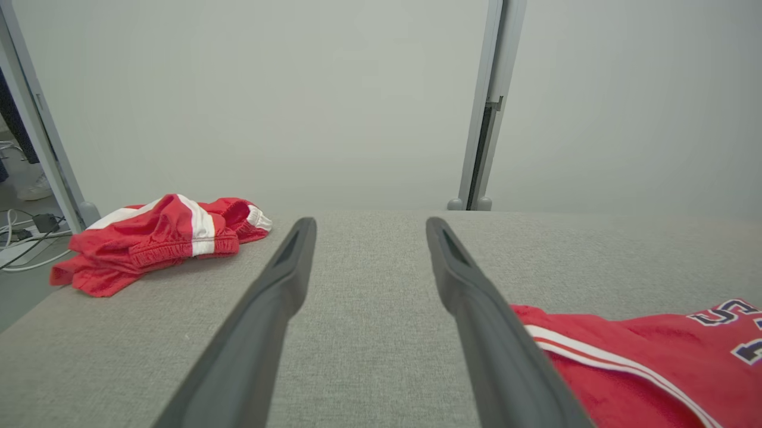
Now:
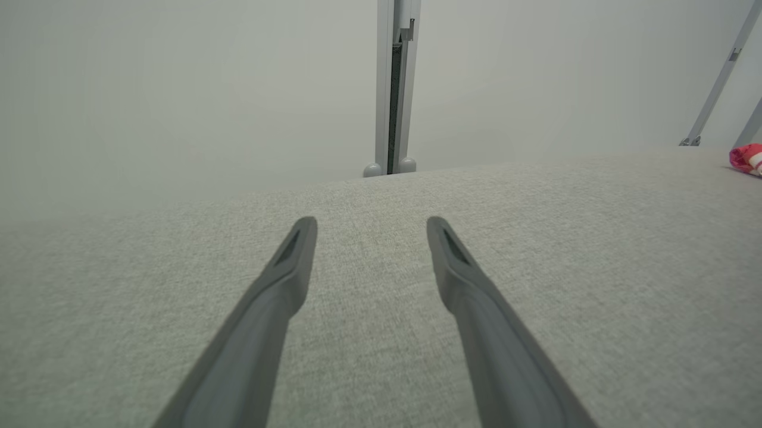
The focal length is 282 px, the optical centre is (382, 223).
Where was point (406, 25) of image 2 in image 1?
[495, 100]
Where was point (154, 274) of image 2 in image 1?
[362, 242]
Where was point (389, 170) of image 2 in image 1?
[468, 205]
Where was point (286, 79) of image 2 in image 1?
[405, 135]
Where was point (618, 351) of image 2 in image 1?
[563, 300]
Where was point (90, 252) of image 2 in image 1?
[328, 229]
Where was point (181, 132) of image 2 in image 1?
[332, 163]
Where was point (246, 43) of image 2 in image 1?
[384, 112]
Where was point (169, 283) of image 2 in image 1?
[371, 246]
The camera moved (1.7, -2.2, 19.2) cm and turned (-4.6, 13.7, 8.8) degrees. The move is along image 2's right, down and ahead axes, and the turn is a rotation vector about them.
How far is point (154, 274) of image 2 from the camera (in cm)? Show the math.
Same point in image 1: (362, 242)
Lens distortion: too large to triangulate
Depth by eye: about 14.7 cm
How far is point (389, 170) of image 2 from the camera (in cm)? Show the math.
Same point in image 1: (468, 205)
Lens distortion: small
With the camera's turn undone = (468, 205) rotated by (4.6, -13.7, -8.8) degrees = (393, 176)
Disparity in y = 176 - 170 = 6 px, too small to triangulate
Depth by eye: about 63.8 cm
